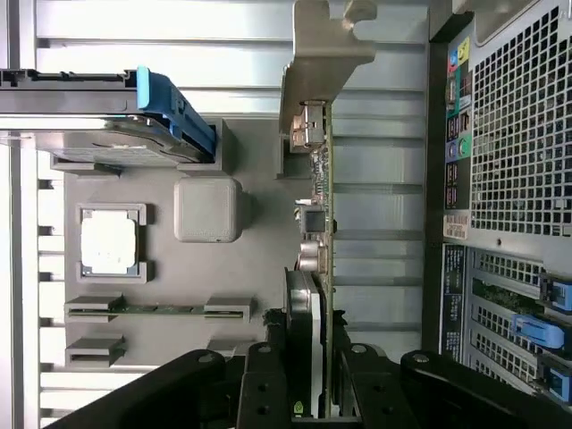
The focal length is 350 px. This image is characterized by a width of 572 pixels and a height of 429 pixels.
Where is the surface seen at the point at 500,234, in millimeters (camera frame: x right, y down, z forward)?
(129, 9, 210)

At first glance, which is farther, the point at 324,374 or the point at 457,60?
the point at 457,60

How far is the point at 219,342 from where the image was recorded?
29.0cm

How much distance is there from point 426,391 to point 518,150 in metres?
0.163

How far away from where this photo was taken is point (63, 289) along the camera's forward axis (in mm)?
304

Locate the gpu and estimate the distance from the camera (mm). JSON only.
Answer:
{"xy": [325, 209], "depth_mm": 138}

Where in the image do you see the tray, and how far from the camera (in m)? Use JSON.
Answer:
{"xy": [259, 231], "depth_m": 0.296}

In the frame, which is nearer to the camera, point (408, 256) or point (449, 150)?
point (449, 150)

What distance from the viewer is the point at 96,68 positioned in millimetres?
299

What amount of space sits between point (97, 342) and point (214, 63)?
25.3cm

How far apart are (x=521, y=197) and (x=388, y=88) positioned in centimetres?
14.9

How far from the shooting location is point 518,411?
78 mm

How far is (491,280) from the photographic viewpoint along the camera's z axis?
250 millimetres

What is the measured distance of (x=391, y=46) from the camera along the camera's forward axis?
0.966 feet

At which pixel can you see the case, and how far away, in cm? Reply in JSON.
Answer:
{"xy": [517, 117], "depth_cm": 19.8}

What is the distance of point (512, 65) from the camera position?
0.203 m

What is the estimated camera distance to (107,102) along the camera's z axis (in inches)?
5.65

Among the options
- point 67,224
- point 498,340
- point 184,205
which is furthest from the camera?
point 67,224

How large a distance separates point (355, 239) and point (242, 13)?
0.214 meters

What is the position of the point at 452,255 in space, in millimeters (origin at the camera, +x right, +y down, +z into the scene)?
(136, 29, 284)
